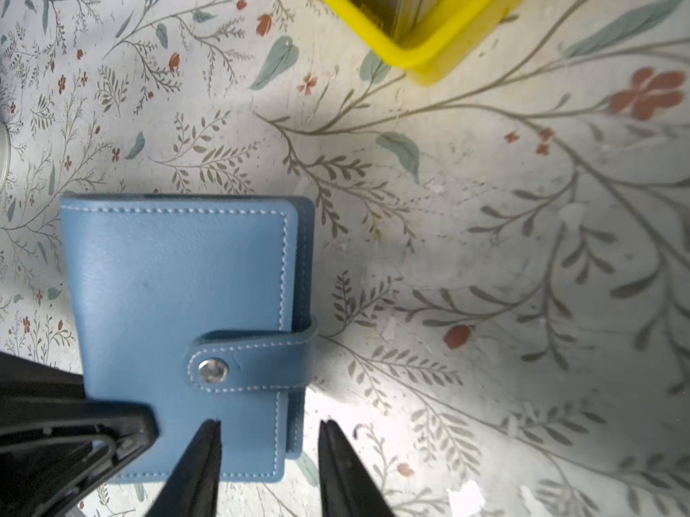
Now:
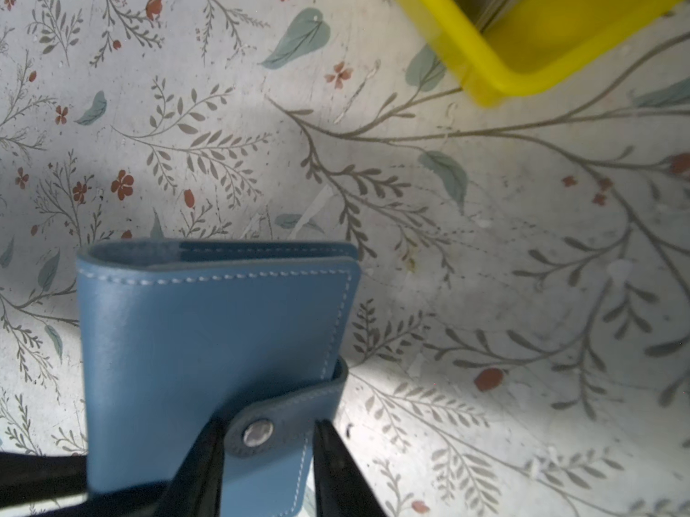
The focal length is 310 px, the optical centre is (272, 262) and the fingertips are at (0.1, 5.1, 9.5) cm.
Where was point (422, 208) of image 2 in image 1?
[383, 183]
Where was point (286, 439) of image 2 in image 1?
[246, 386]
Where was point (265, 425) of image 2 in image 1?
[219, 365]
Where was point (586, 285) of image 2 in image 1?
[540, 233]
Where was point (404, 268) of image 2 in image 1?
[372, 239]
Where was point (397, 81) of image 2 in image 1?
[353, 79]
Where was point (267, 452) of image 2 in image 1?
[227, 395]
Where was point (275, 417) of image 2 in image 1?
[228, 359]
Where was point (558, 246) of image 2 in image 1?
[508, 200]
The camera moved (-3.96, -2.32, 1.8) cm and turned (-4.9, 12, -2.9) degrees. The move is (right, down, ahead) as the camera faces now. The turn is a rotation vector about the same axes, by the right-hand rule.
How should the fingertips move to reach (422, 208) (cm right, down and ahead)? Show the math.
Same point in image 1: (383, 183)
Lens distortion: small
Corrected for the turn = (383, 183) rotated by (4.9, -12, 2.9) degrees = (320, 163)
Parallax in x = 320 - 422 = -102 px
Pixels from centre = 320 - 272 = 48 px
Depth = (focal length * move right - pixels from centre * move ahead) / parallax = (310 * (-3.96) - 48 * 1.8) / (-102) = (-1227.6 - 86.4) / (-102) = -1314 / (-102) = 12.9 cm
Right of the camera ≈ 6.3 cm
Down from the camera ≈ -2.1 cm
Offset = (right, down, depth) - fingertips = (6.3, -2.1, 12.9) - (0.1, 5.1, 9.5) = (6.2, -7.2, 3.4) cm
Is that point where the fingertips would close? no
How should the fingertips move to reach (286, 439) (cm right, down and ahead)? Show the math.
Same point in image 1: (246, 386)
Lens distortion: small
Corrected for the turn = (246, 386) rotated by (4.9, -12, 2.9) degrees = (174, 357)
Parallax in x = 174 - 286 = -112 px
Pixels from centre = 174 - 272 = -98 px
Depth = (focal length * move right - pixels from centre * move ahead) / parallax = (310 * (-3.96) - (-98) * 1.8) / (-112) = (-1227.6 - (-176.4)) / (-112) = -1051.2 / (-112) = 9.4 cm
Right of the camera ≈ 0.4 cm
Down from the camera ≈ 5.0 cm
Offset = (right, down, depth) - fingertips = (0.4, 5.0, 9.4) - (0.1, 5.1, 9.5) = (0.3, -0.1, -0.1) cm
Is that point where the fingertips would close? yes
